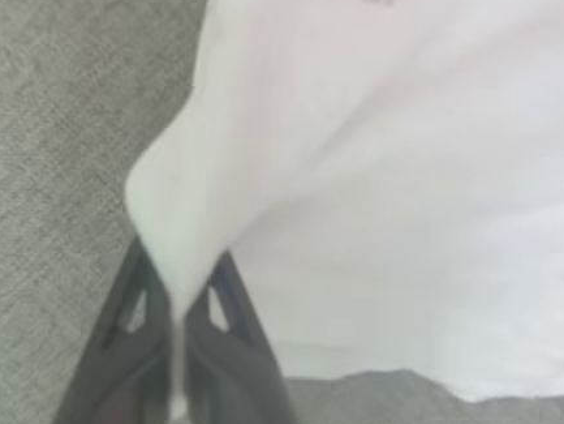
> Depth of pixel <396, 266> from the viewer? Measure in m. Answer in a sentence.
Relative to the camera, pixel <396, 266> sits at a depth of 0.138 m.
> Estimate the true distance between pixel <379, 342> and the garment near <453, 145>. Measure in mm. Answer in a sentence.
distance from pixel <379, 342> to the garment near <453, 145> is roughly 45 mm
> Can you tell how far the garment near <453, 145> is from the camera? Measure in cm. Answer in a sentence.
From where the picture was taken, the garment near <453, 145> is about 13.3 cm away.
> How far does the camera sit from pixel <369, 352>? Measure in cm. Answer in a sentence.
Along the camera's viewing axis, pixel <369, 352> is 14.2 cm out.
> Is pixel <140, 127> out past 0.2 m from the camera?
Nope.
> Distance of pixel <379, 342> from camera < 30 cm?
Yep.
